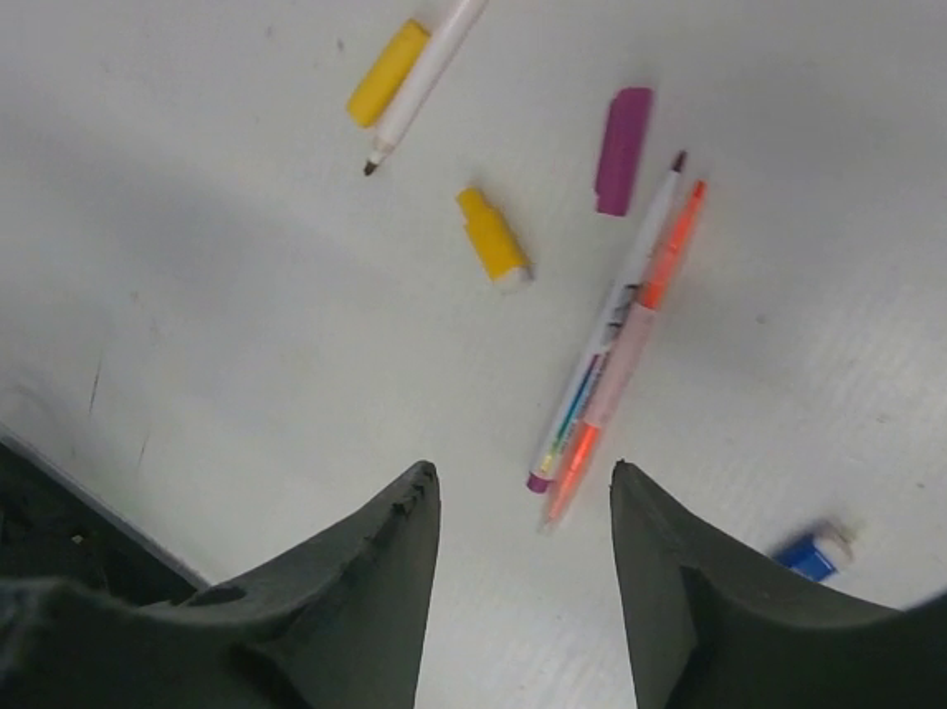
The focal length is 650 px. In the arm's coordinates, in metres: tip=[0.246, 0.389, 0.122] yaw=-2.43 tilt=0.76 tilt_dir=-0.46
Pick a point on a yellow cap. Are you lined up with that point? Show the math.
Yellow cap: at (498, 248)
Where the gripper would land if lowered straight down: (616, 402)
Offset right in the image ≈ -0.045 m
Offset up in the image ≈ 0.056 m
Image right, in the arm's axes = (cos(yaw), sin(yaw)) = (cos(-2.43), sin(-2.43)) = (-0.757, -0.653)
Image up, in the arm's axes = (-sin(yaw), cos(yaw)) = (0.653, -0.757)
Move = offset right × image right + offset up × image up = -0.045 × (-0.757, -0.653) + 0.056 × (0.653, -0.757) = (0.071, -0.013) m
Target = tip + move = (0.246, 0.389) + (0.071, -0.013) = (0.317, 0.376) m
Distance to move = √(0.071² + (-0.013)²) = 0.072 m
Lined up (within 0.02 m)? 0.072 ≥ 0.02, so no
